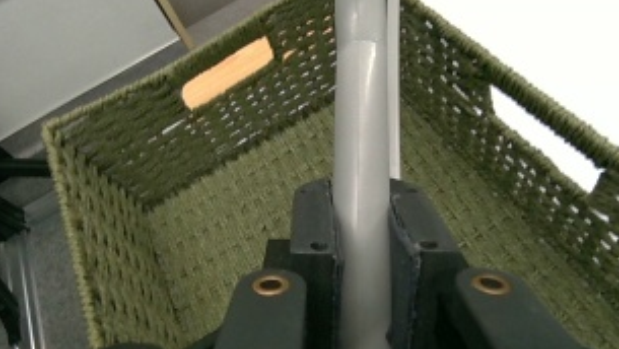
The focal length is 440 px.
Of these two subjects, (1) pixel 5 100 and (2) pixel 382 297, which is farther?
(1) pixel 5 100

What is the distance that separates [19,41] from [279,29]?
3.920ft

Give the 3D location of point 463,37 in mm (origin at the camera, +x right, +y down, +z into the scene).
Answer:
(89, -79, 256)

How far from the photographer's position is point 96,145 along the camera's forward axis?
327 millimetres

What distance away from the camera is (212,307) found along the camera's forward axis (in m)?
0.322

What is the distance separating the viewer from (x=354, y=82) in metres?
0.112

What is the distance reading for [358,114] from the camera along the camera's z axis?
4.20 inches

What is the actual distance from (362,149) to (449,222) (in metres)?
0.235

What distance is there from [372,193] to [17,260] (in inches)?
52.76

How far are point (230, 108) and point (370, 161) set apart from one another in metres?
0.287

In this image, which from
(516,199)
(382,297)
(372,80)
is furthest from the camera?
(516,199)

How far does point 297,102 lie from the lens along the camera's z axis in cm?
40.1

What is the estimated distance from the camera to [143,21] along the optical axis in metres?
1.348

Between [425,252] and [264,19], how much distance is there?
0.284 meters

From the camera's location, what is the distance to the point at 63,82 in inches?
52.95

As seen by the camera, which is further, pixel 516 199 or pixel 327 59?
pixel 327 59

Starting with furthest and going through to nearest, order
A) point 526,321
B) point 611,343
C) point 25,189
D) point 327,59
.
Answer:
point 25,189 > point 327,59 > point 611,343 > point 526,321

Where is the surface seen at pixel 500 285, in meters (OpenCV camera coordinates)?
(0.032, 0.018, 0.072)

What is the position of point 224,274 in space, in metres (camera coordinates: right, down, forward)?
(-0.065, 0.077, 0.335)

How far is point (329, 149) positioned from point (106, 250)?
7.52 inches

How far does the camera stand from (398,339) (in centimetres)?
8.5

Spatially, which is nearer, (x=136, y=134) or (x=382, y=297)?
(x=382, y=297)

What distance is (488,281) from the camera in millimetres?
73
